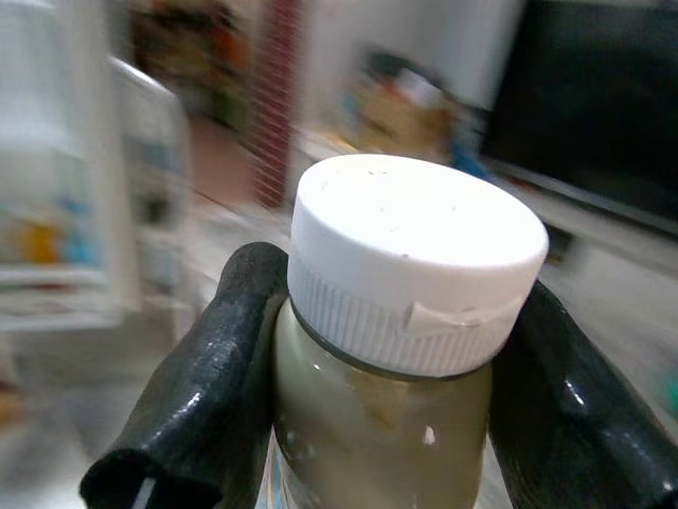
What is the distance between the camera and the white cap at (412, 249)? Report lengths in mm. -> 56 mm
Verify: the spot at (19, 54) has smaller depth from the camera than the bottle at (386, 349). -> no
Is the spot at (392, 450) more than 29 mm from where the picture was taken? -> yes
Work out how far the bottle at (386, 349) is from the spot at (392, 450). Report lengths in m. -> 0.017 m
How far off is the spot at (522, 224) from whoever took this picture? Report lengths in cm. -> 6.7 cm
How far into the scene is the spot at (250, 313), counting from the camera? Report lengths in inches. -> 2.6 in
